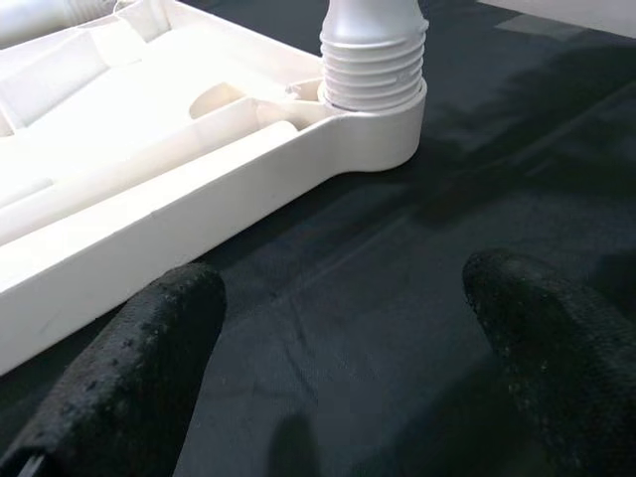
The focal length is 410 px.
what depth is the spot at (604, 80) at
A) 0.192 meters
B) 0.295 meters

B

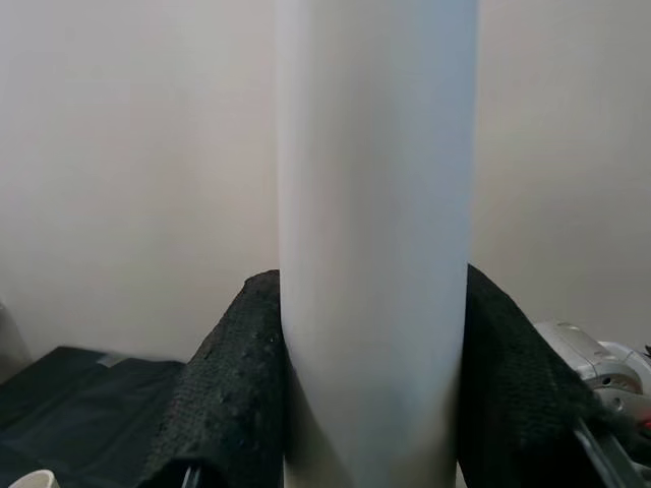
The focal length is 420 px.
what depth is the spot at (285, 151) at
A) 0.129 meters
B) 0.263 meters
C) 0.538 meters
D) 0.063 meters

D

